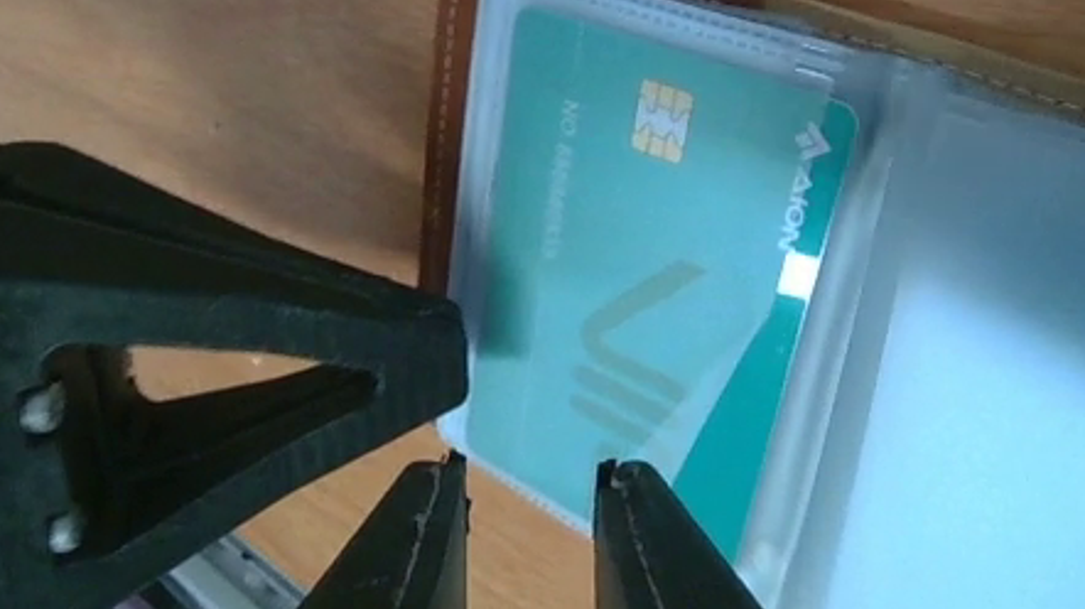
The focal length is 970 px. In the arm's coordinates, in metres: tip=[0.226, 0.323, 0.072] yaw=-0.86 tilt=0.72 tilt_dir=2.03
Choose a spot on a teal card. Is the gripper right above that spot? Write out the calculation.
Teal card: at (668, 175)
Spot straight below the gripper: (779, 331)
Error right in the image ≈ -0.018 m
Error up in the image ≈ 0.019 m
Image right, in the arm's axes = (cos(yaw), sin(yaw)) = (cos(-0.86), sin(-0.86)) = (0.652, -0.758)
Image up, in the arm's axes = (-sin(yaw), cos(yaw)) = (0.758, 0.652)
Move = error right × image right + error up × image up = -0.018 × (0.652, -0.758) + 0.019 × (0.758, 0.652) = (0.003, 0.026) m
Goal = tip + move = (0.226, 0.323) + (0.003, 0.026) = (0.229, 0.349) m
Distance to move = √(0.003² + 0.026²) = 0.026 m
Lined up (within 0.02 m)? 0.026 ≥ 0.02, so no
